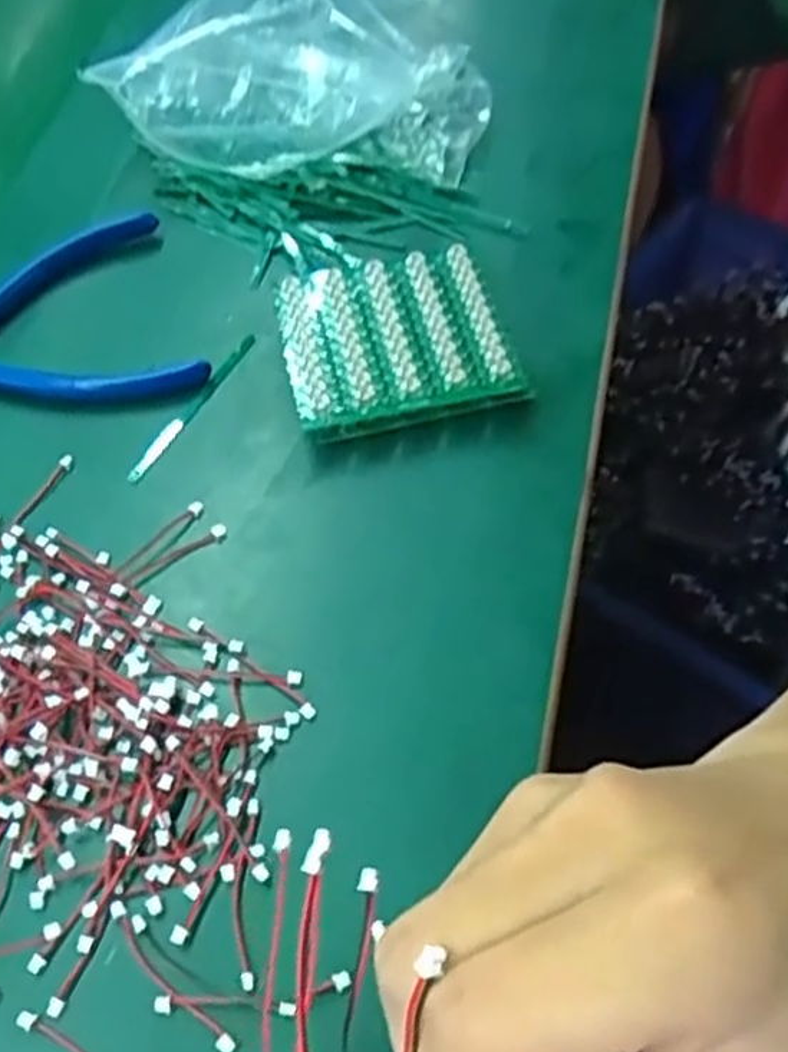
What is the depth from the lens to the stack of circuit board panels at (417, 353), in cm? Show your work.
Edge pixels: (284, 368), (498, 321)
Physical span across the view ≈ 9.0 cm
Span in pixels = sqrt((498 - 284)^2 + (368 - 321)^2) = 219 px
Focal length ≈ 980 px
Depth = focal length * physical span / span in pixels = 980 * 9.0 / 219 = 40.3 cm
